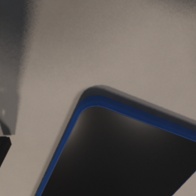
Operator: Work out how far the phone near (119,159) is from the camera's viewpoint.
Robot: 12.6 centimetres.
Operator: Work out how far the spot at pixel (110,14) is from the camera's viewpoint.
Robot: 9.4 centimetres.
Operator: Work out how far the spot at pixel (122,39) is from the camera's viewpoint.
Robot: 10.0 centimetres.
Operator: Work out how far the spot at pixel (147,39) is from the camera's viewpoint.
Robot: 9.9 centimetres.
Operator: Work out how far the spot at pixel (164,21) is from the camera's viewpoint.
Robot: 9.5 centimetres.
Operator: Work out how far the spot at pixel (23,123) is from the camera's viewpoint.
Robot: 12.5 centimetres.
